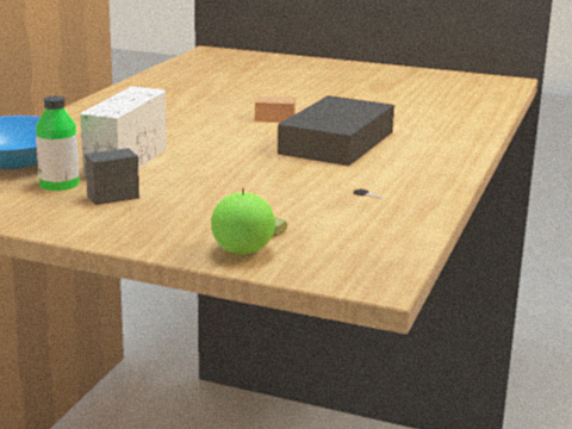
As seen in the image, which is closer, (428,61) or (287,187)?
(287,187)

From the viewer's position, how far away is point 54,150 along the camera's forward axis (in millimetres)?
1405

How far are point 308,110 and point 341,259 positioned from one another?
0.497 m

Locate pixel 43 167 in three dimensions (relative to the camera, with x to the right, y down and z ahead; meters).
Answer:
(-0.354, -0.069, 1.420)

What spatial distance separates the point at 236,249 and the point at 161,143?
0.441 metres

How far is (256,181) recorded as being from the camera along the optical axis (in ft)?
4.871

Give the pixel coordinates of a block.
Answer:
(112, 175)

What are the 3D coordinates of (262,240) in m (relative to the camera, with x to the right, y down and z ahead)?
(-0.029, 0.032, 1.209)

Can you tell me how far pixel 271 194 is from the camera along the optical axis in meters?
1.434

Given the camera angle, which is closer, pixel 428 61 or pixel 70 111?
pixel 70 111

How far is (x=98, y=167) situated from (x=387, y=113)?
1.825 ft

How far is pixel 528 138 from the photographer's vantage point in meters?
2.168

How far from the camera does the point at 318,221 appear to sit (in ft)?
4.410

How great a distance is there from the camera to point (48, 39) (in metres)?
2.210

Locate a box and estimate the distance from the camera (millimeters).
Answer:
[335,130], 1560 millimeters

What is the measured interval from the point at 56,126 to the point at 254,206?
1.208 ft

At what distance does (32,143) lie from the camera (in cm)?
160.0

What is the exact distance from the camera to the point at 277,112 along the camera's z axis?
176.8 cm
